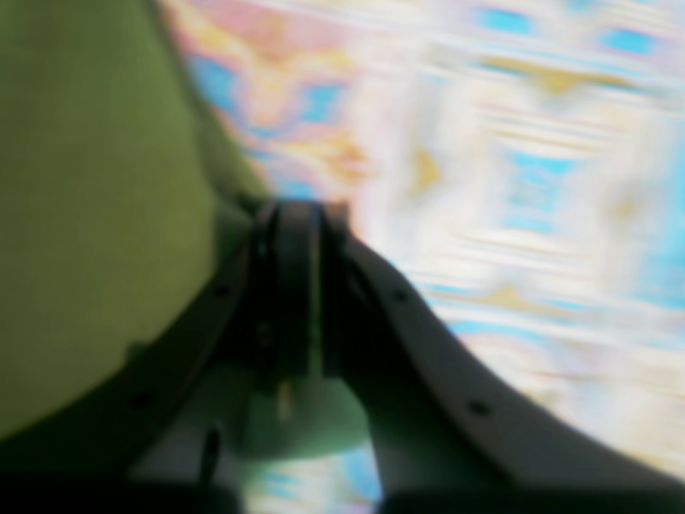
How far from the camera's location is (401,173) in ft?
0.438

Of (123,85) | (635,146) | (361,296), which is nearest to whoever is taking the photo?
(361,296)

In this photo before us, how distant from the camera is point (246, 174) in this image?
12.2 centimetres

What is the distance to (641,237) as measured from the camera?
14.6 centimetres

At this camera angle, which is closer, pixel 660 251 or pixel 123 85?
pixel 123 85

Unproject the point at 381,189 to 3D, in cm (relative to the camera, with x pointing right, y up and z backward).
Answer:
(1.2, 2.2, -13.3)

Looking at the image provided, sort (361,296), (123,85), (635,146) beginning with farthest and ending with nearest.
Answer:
(635,146)
(123,85)
(361,296)

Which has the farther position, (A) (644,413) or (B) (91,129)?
(A) (644,413)

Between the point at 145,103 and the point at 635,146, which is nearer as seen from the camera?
the point at 145,103

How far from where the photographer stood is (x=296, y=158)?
12.9 cm

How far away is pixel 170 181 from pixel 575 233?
0.132m

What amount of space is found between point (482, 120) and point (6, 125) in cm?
14.3

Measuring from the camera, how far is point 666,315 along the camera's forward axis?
0.151 m

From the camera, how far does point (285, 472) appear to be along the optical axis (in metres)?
0.141

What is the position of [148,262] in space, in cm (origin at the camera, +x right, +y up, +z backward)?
(-6.0, -0.2, -12.1)

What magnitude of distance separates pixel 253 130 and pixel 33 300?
8.6cm

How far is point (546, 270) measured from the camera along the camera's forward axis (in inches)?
5.67

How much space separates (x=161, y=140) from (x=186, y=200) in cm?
1.8

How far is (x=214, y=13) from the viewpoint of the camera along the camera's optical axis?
4.71 inches

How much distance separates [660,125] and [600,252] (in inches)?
1.76

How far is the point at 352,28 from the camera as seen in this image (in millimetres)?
125

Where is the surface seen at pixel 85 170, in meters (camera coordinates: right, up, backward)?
(-0.076, 0.025, -0.113)
